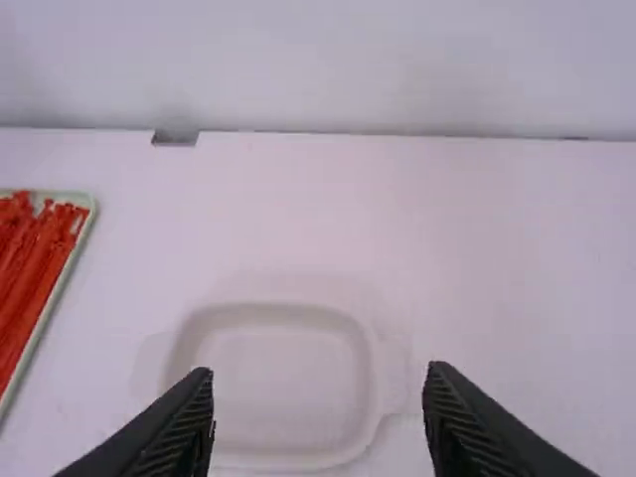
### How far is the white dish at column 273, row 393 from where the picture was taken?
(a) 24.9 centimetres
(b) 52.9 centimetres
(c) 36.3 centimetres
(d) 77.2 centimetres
c

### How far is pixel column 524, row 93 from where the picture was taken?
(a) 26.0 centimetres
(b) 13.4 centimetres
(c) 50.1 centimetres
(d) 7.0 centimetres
c

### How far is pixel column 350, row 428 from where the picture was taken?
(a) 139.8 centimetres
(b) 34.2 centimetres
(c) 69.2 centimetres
b

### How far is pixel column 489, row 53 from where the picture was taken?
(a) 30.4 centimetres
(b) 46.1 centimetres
b

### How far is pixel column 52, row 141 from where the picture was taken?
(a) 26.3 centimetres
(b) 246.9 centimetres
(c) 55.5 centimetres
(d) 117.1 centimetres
c

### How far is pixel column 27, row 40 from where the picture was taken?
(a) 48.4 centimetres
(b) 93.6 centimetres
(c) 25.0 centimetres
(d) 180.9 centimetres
a

